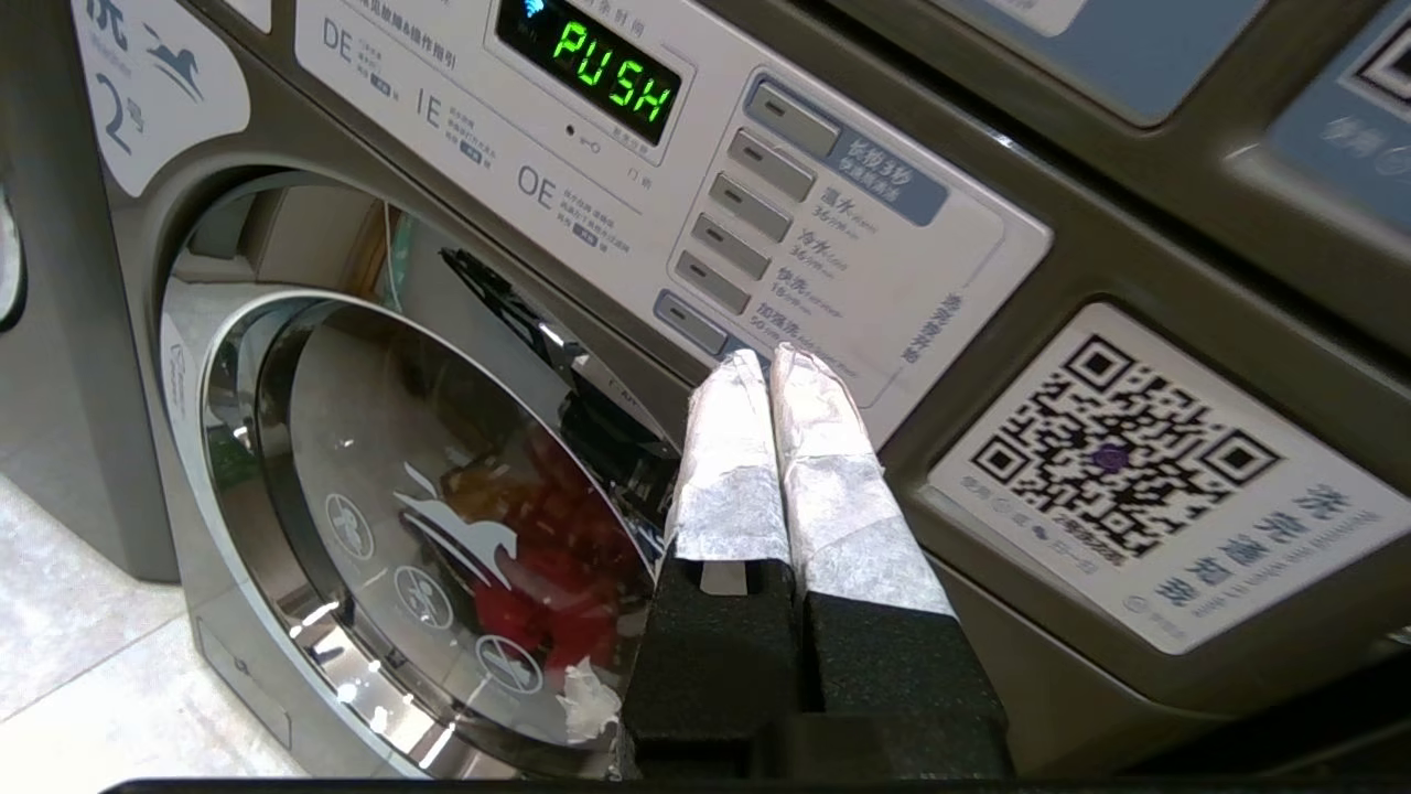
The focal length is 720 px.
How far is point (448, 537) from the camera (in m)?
0.461
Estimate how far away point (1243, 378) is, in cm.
18.3
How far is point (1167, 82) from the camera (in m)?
0.156
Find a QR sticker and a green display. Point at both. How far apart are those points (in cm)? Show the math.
QR sticker: pixel (1146, 473), depth ≈ 20.8 cm
Green display: pixel (601, 72), depth ≈ 22.2 cm
Offset across the image ≈ 20.3 cm
Depth offset = 22.2 - 20.8 = 1.4 cm
Straight-line distance = √(offset across the image² + depth offset²) = √(20.3² + 1.4²) = 20.3 cm
